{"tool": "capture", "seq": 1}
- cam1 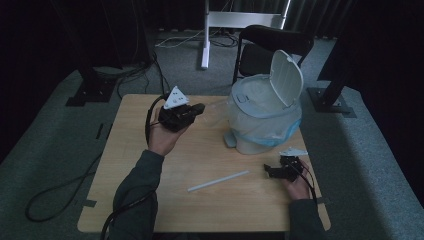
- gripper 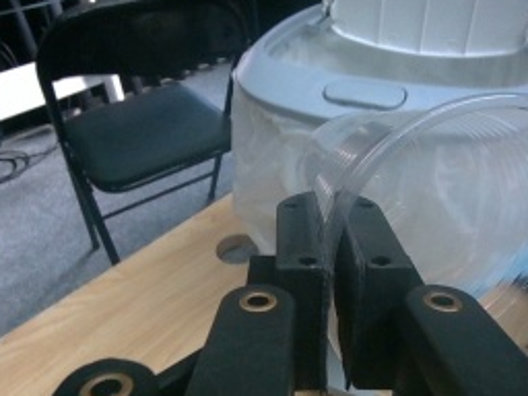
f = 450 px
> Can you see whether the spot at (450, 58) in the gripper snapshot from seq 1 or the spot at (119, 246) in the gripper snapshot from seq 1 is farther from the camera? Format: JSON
{"estimate": "spot at (119, 246) in the gripper snapshot from seq 1"}
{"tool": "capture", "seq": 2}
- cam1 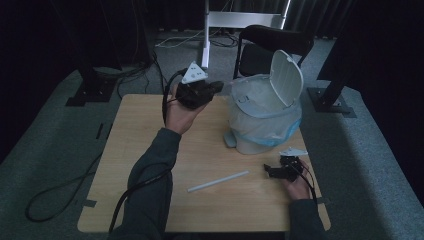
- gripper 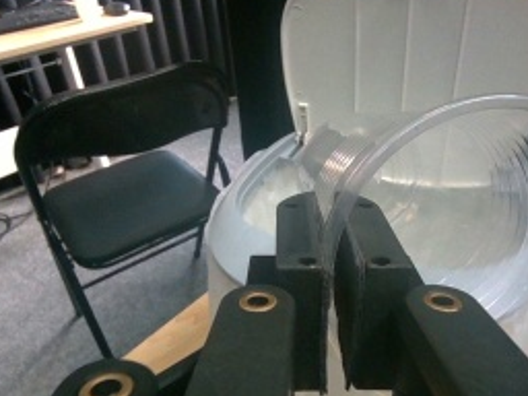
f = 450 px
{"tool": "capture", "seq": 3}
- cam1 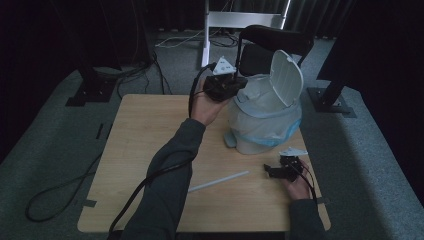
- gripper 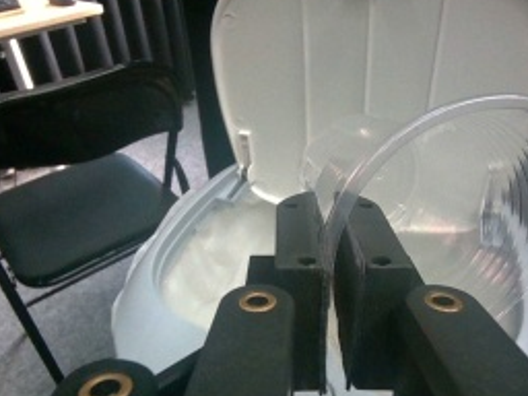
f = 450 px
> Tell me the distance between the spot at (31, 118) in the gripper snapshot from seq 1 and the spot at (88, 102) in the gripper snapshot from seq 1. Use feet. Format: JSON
{"estimate_ft": 0.9}
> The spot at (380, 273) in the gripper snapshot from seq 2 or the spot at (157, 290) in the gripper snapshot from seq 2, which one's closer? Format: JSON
{"estimate": "spot at (380, 273) in the gripper snapshot from seq 2"}
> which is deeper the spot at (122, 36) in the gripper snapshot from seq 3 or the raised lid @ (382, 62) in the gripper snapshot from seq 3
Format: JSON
{"estimate": "spot at (122, 36) in the gripper snapshot from seq 3"}
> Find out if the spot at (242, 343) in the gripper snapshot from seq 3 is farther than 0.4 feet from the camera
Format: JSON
{"estimate": false}
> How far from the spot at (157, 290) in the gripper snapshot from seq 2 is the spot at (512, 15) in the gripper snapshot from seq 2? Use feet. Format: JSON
{"estimate_ft": 4.4}
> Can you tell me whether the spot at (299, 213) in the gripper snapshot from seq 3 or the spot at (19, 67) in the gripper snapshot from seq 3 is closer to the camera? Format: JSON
{"estimate": "spot at (299, 213) in the gripper snapshot from seq 3"}
